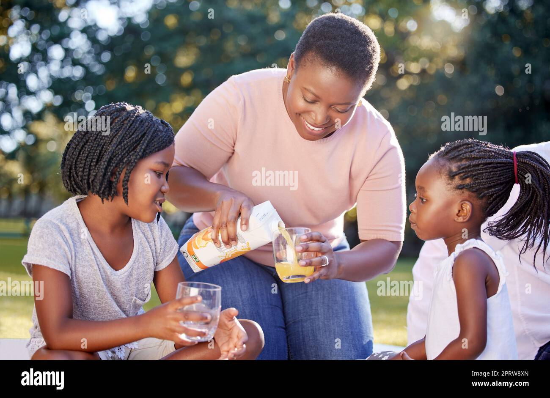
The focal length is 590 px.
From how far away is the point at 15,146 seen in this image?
18.3 metres

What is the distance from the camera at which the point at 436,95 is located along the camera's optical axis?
1633 centimetres

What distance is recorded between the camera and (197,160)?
2.91 m

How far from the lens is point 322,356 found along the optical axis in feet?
9.34

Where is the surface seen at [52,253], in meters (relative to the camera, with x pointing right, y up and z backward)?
(-0.84, -0.21, -2.22)

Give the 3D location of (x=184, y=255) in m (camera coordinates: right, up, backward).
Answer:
(-0.43, -0.27, -2.76)

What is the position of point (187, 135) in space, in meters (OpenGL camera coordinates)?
(-0.43, 0.31, -2.90)

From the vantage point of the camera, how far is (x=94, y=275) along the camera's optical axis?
2.38m

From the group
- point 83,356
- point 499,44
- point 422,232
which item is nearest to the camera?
point 83,356

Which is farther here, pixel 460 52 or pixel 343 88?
pixel 460 52

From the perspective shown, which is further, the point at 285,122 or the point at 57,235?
the point at 285,122

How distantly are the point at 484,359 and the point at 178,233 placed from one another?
17.1m

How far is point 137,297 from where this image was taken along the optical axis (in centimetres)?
253

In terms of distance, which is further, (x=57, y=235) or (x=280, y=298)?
(x=280, y=298)

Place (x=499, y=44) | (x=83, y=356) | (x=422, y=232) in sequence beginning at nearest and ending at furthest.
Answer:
1. (x=83, y=356)
2. (x=422, y=232)
3. (x=499, y=44)

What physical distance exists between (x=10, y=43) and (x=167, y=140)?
17.7 m

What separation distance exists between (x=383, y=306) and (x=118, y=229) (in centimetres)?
724

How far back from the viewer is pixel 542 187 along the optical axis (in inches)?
101

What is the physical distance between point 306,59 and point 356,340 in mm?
1370

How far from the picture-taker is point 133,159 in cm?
236

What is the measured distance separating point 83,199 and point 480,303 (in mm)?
1653

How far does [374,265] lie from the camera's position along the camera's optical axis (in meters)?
2.80

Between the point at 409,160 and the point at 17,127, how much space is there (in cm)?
1196
